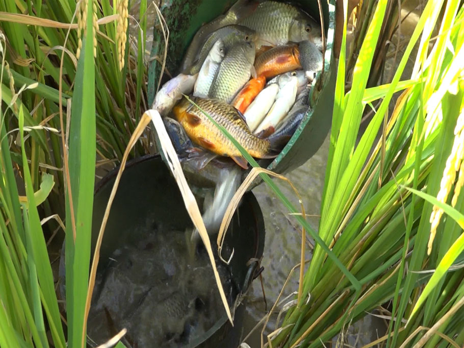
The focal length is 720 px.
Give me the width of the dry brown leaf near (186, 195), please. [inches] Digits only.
0.5
